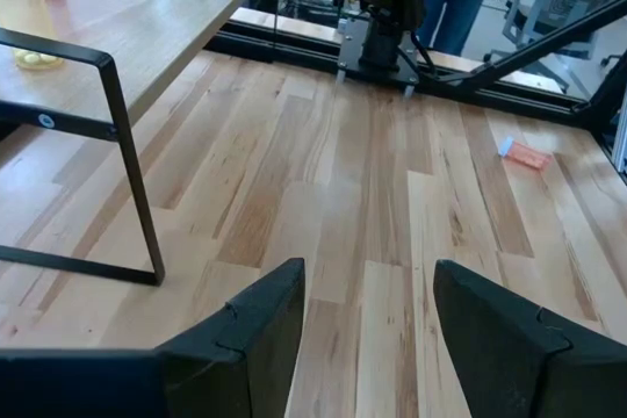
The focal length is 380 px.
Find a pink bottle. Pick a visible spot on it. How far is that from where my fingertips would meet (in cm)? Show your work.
Where the fingertips would meet: at (377, 277), depth ~ 11.0 cm
Pink bottle: at (514, 151), depth ~ 50.2 cm
Ahead = object depth - fingertip depth = 50.2 - 11.0 = 39.2 cm
Right of the fingertips ~ 22.0 cm
Down from the fingertips ~ -10.0 cm
Distance = sqrt(ahead**2 + right**2 + down**2) = sqrt(39.2**2 + 22.0**2 + (-10.0)**2) = 46.1 cm
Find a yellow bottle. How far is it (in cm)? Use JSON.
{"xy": [19, 19], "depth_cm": 20.0}
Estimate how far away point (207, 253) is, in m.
0.314
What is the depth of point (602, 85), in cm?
56.7
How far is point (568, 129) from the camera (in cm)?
59.9
